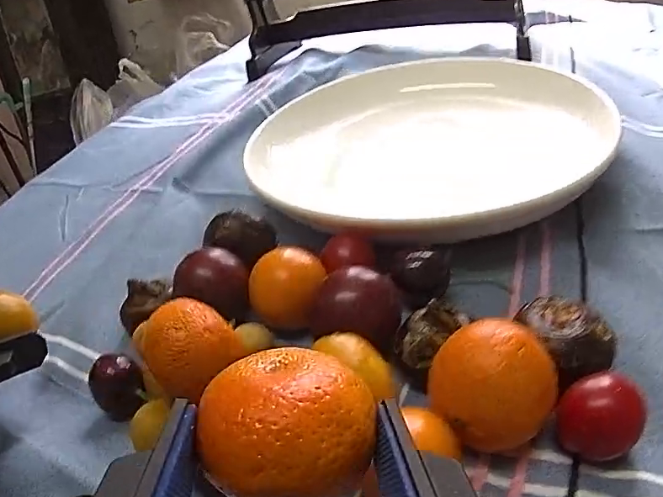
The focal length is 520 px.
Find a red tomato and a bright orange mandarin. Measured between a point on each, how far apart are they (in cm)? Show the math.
Red tomato: pixel (601, 415), depth ≈ 14.1 cm
Bright orange mandarin: pixel (285, 421), depth ≈ 10.3 cm
Gap in the image plane ≈ 10.2 cm
Depth gap = 14.1 − 10.3 = 3.8 cm
Distance = √(gap in the image plane² + depth gap²) = √(10.2² + 3.8²) = 10.9 cm
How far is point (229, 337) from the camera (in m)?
0.20
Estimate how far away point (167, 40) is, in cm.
152.8
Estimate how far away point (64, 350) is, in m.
0.28
